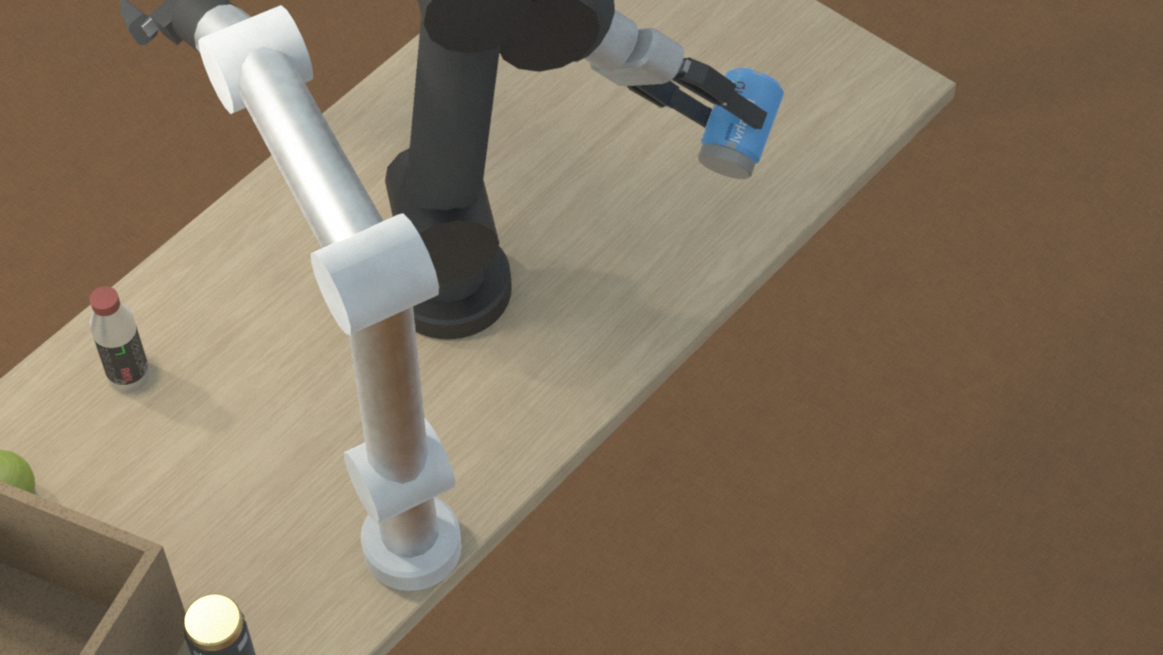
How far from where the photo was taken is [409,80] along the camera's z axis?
2.786m

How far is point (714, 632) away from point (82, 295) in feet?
3.885

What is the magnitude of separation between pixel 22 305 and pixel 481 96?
65.67 inches

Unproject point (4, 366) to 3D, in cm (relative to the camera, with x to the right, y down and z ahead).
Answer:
(-91.7, 6.3, 367.2)

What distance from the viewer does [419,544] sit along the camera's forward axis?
2.345m

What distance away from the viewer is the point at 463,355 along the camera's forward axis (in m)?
2.549

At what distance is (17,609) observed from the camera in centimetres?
237.4

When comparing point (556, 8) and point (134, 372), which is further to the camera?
point (134, 372)

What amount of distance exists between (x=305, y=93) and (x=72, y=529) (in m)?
0.490

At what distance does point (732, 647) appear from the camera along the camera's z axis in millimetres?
3353

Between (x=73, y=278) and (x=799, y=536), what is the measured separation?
1.259 metres

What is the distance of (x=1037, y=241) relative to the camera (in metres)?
3.767

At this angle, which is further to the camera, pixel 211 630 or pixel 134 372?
pixel 134 372

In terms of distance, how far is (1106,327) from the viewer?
3665 millimetres

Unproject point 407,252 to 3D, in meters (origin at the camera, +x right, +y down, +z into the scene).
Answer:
(-0.147, -0.064, 1.957)

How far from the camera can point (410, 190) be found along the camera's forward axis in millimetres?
2427

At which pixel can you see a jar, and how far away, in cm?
(217, 627), 220.9 cm

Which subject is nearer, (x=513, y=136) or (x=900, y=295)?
(x=513, y=136)
